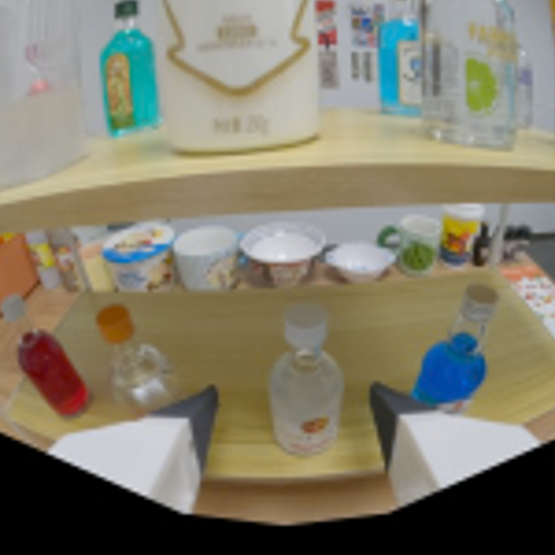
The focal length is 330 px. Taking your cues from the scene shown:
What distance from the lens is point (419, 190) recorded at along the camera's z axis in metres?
0.071

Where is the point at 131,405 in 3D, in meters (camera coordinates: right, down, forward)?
(-0.079, 0.072, 0.155)

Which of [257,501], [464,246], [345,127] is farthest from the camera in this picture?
[464,246]

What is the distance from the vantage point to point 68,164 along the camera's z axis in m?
0.104

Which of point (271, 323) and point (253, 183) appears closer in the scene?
point (253, 183)

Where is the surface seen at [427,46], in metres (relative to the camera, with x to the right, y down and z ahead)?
(0.052, -0.077, 0.080)

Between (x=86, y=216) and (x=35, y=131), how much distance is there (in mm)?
55

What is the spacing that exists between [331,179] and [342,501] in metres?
0.328

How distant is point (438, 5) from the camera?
6.6cm

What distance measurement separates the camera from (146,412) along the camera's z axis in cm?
15.7

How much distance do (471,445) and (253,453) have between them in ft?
0.468

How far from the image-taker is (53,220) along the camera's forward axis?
76 mm

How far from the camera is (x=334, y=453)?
0.173 metres

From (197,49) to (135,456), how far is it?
0.109m

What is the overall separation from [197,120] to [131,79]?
137 millimetres

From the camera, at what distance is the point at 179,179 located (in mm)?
70

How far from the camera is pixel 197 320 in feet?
0.956

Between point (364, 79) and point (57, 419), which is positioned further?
point (364, 79)

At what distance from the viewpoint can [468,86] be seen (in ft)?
0.247

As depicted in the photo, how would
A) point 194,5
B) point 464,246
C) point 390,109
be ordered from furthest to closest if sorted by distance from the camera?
point 464,246
point 390,109
point 194,5

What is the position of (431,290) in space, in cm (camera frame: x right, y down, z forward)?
(15.3, 1.7, 30.0)

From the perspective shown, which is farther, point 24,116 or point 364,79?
point 364,79
